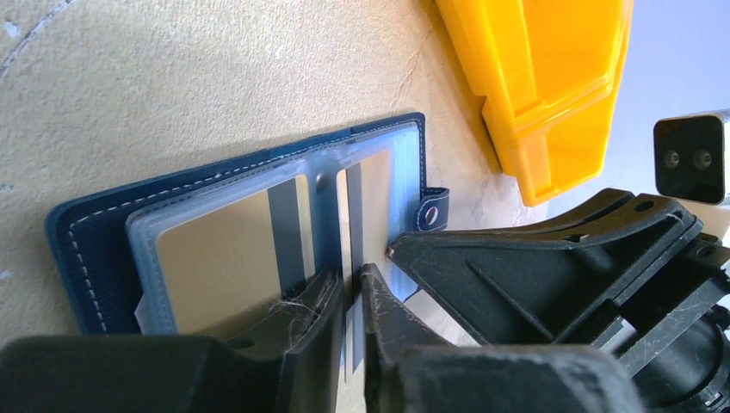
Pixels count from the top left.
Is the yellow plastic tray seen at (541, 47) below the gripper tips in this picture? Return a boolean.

False

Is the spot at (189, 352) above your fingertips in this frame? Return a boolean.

False

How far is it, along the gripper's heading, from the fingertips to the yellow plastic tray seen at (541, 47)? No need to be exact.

Roughly 158 mm

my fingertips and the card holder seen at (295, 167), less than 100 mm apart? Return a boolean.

True

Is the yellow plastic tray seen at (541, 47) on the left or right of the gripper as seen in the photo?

Right

